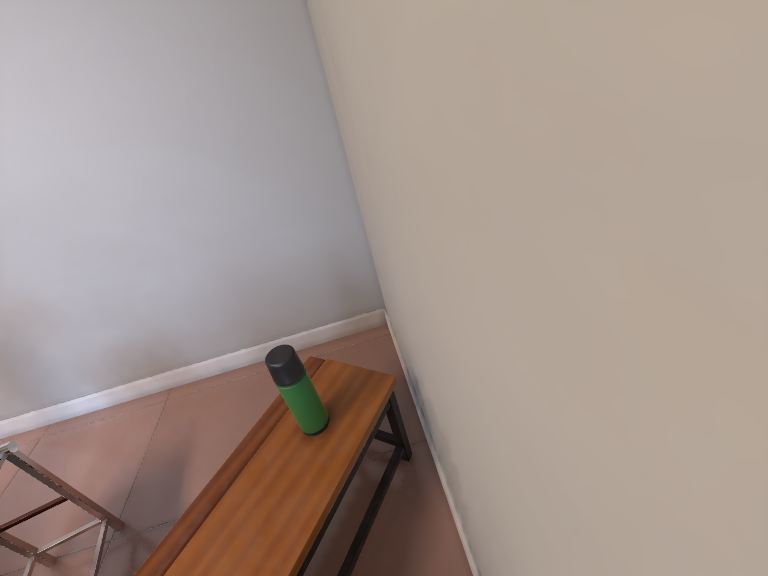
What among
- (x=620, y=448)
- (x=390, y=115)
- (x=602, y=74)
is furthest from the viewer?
(x=390, y=115)

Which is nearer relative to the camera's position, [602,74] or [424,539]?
[602,74]

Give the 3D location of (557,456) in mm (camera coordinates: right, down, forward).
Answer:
(97, 94, 194)

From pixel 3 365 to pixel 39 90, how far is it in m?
1.209

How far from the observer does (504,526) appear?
39.5 cm

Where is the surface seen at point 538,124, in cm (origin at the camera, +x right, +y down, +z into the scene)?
(5.6, -5.9, 12.6)

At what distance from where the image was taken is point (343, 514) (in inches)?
43.32

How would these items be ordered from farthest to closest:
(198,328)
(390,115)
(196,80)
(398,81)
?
(198,328) → (196,80) → (390,115) → (398,81)

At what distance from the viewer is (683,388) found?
0.096 m

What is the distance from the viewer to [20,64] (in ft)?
3.356

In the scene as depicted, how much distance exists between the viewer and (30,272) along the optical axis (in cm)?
133.4

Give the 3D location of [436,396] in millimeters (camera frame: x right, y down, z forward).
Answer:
(104, 215, 687)

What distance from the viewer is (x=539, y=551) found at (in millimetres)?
284

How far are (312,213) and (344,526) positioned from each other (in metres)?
1.119

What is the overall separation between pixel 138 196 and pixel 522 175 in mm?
1505

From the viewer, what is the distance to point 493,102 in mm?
152

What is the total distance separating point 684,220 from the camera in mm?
82

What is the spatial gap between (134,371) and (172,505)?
0.719m

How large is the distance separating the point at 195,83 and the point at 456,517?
1.536 m

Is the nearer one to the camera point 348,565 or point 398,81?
point 398,81

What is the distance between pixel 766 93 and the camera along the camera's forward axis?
0.061 meters

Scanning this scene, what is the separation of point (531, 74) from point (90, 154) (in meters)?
1.530
